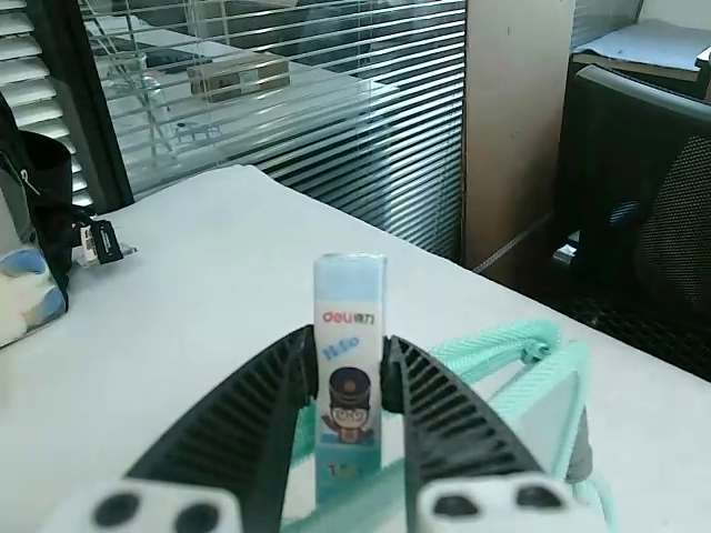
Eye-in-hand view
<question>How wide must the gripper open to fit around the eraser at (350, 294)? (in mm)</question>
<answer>17 millimetres.</answer>
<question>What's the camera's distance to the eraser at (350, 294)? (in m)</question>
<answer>0.133 metres.</answer>
